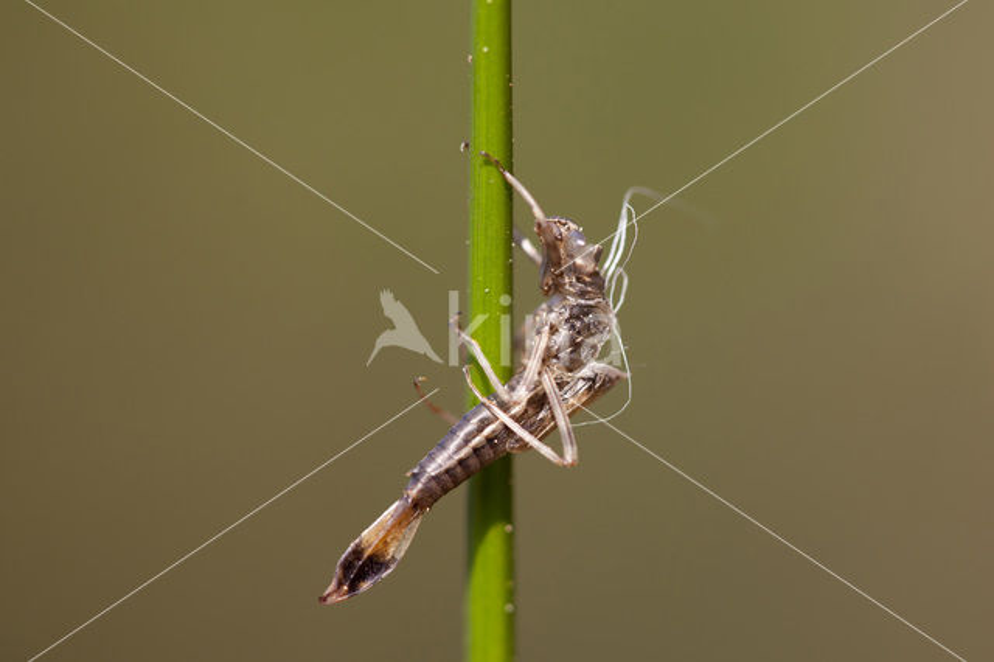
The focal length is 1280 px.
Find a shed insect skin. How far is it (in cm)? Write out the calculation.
Pixel: (511, 401)
Edges: (328, 603), (598, 246)
Size in the image = √((598 − 328)² + (603 − 246)²) = 448 px
Actual size ≈ 2.1 cm
Depth = focal length × actual size ÷ size in the image = 1280 × 2.1 ÷ 448 = 6.0 cm
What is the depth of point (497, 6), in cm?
4.6
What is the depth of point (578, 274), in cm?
6.2
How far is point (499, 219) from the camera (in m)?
0.049
